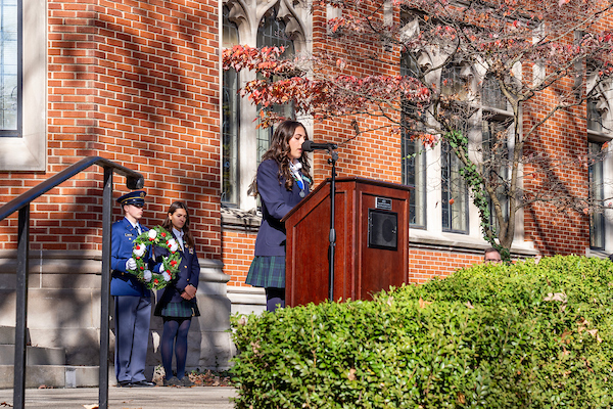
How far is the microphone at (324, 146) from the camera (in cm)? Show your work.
Edges: (301, 144), (337, 148)
Actual size across the view ≈ 25.2 cm
Size in the image = √((337 - 301)² + (148 - 144)²) = 36 px
Focal length ≈ 1730 px
Distance from the camera = focal length · actual size / size in the image = 1730 · 25.2 / 36 = 1211.0 cm
